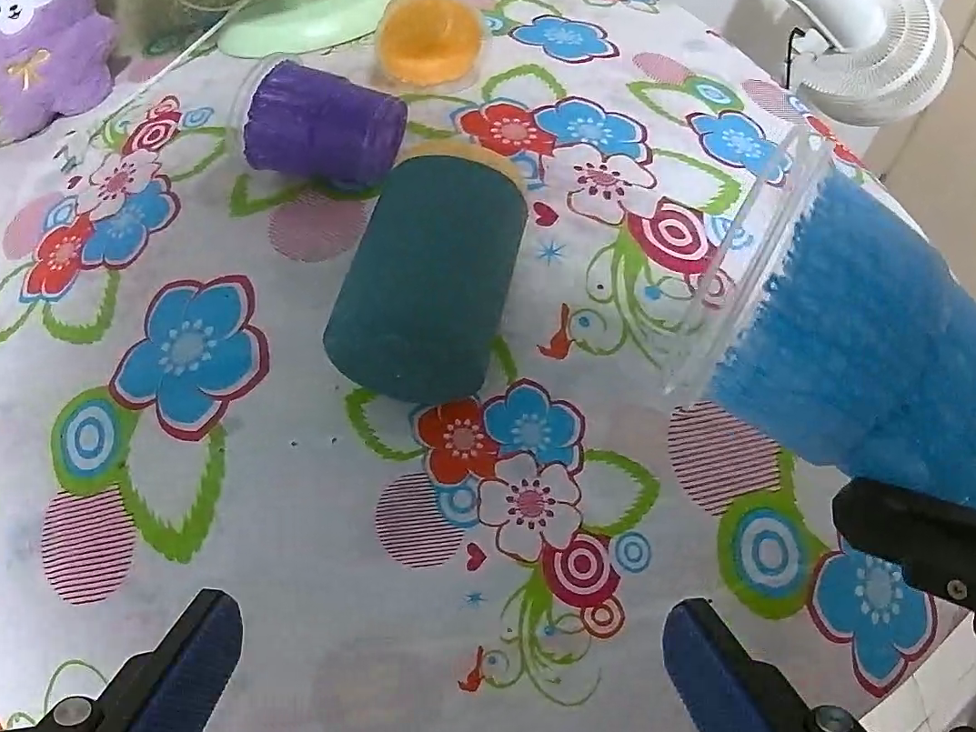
Jaw opening for the dark teal cylinder?
A) 63 mm
B) 120 mm
A
Which is the closer of the two, the purple plush toy or the dark teal cylinder?
A) the dark teal cylinder
B) the purple plush toy
A
Straight-line distance, the dark teal cylinder @ 425,292 to the purple plush toy @ 31,87?
A) 825 mm
B) 455 mm
B
